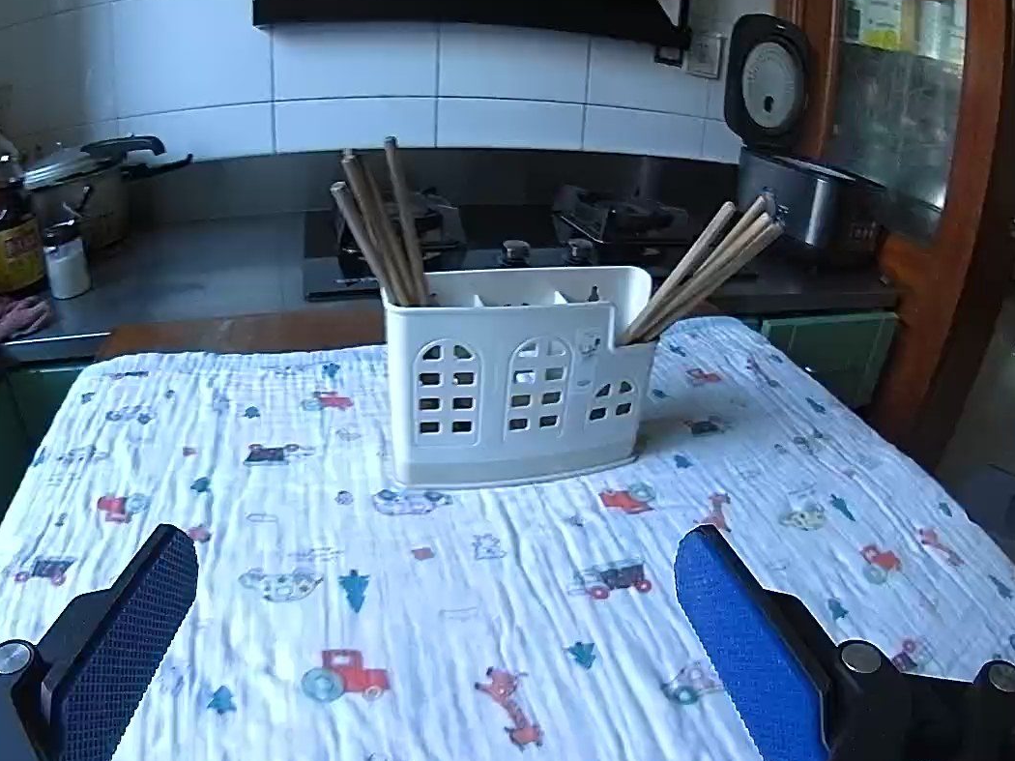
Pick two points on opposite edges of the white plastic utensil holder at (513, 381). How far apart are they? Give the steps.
Physical size ≈ 15.7 cm
Edges: (516, 268), (528, 482)
Size in the image = √((528 − 516)² + (482 − 268)²) = 214 px
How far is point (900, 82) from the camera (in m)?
0.886
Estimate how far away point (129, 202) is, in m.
1.068
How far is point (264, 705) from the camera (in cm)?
26.5
